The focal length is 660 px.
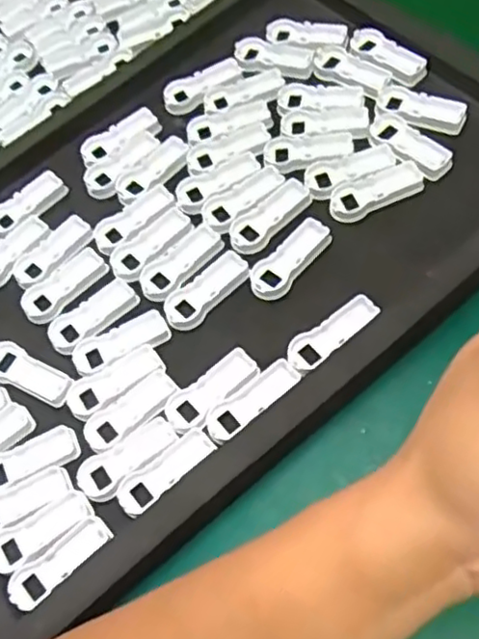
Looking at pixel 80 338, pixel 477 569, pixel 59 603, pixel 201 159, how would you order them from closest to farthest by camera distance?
pixel 477 569
pixel 59 603
pixel 80 338
pixel 201 159

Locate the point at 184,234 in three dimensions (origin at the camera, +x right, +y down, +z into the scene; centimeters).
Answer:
(-3.3, -5.0, 41.2)

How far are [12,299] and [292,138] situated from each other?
0.661 ft

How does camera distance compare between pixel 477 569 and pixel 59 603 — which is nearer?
pixel 477 569

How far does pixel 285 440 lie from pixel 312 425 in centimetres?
1.8

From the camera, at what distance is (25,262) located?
1.380 ft

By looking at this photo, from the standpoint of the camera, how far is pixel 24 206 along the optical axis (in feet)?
1.446

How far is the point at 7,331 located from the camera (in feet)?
1.305

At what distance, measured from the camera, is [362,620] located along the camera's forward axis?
0.216 m

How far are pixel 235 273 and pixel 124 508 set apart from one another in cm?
14.8

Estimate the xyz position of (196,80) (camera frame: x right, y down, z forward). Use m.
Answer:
(-0.029, -0.159, 0.470)

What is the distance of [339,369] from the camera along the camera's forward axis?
33.6 cm

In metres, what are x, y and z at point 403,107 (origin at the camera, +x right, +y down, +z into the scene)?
(0.103, -0.131, 0.430)

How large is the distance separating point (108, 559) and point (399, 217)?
0.254 metres

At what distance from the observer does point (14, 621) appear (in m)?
0.305

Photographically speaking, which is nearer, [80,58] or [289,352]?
[289,352]

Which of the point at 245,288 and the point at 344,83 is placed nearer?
the point at 245,288

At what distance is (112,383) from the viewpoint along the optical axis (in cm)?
36.8

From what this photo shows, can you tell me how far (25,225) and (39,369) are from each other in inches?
4.09

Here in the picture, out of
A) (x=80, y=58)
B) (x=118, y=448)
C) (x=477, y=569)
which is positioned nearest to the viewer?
(x=477, y=569)

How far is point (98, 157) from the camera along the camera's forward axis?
17.86 inches

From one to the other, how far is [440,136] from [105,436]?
0.267m

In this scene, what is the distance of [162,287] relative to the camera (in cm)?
39.7
